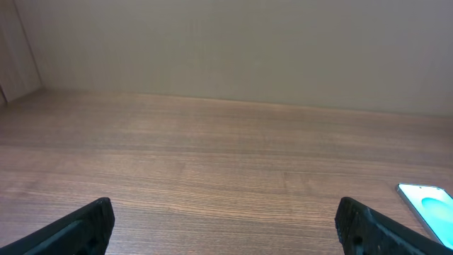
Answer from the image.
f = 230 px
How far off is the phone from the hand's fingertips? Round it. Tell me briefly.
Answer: 0.39 meters in a straight line.
